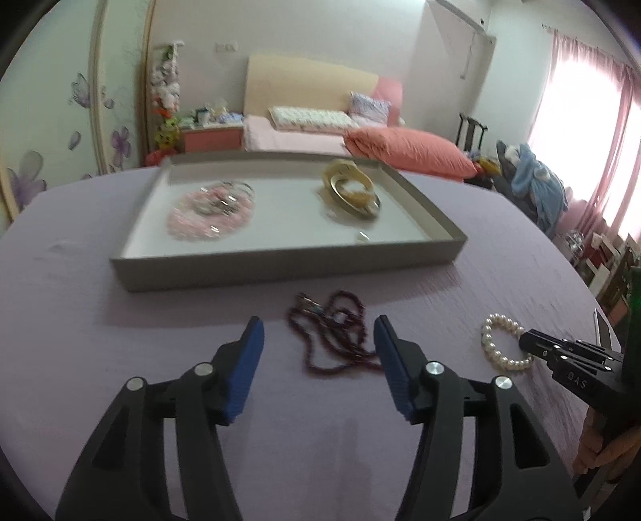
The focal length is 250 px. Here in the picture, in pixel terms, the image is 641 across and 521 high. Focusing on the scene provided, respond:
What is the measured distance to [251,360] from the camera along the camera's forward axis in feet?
0.299

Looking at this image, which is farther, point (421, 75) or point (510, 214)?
point (421, 75)

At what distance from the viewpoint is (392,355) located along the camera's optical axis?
8.7cm

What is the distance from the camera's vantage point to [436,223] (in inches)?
10.64

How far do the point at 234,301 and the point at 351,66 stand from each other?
7.862 ft

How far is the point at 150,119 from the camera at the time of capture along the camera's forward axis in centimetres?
140.6

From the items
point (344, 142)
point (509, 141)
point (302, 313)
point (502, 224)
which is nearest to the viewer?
point (302, 313)

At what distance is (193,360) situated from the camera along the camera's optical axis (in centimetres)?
12.9

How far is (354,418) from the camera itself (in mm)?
122

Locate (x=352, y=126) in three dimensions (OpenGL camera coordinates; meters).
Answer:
(0.248, 1.027, -1.662)

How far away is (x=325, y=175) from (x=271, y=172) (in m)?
0.078

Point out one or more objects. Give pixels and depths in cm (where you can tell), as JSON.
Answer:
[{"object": "pink bead bracelet", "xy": [208, 217]}, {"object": "tray", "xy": [281, 265], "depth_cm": 17.5}, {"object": "dark bead necklace", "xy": [333, 337]}]

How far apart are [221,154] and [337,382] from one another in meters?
0.302

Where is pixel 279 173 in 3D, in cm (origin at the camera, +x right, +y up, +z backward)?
(-5.7, 12.3, -32.5)

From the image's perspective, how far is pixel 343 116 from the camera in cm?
179.9

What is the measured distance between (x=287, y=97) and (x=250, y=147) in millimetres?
823

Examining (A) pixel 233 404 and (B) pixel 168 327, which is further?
(B) pixel 168 327

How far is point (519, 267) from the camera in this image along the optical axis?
0.924 ft
